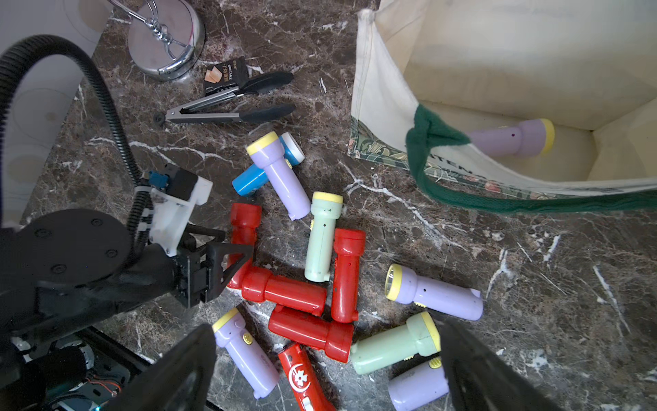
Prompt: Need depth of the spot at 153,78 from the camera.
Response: Its depth is about 432 millimetres.

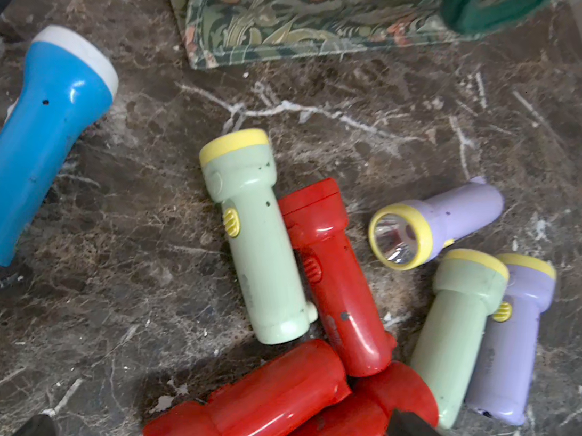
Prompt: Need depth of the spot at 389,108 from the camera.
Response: Its depth is about 347 millimetres.

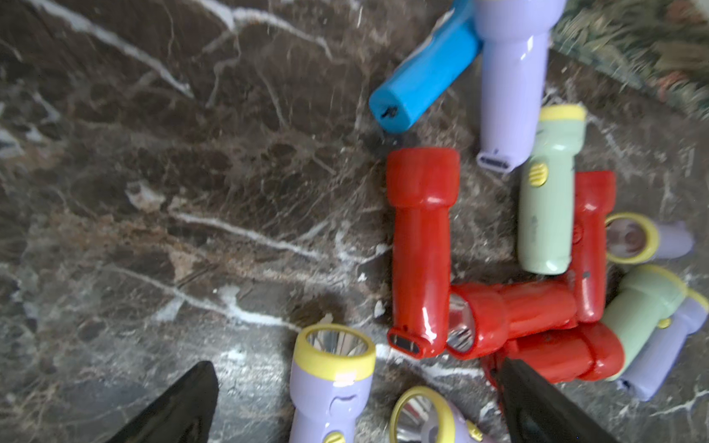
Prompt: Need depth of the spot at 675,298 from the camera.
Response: Its depth is about 272 millimetres.

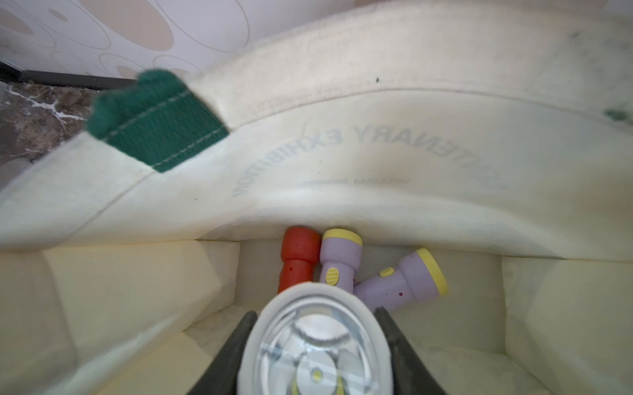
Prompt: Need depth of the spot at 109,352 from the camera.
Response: Its depth is about 108 millimetres.

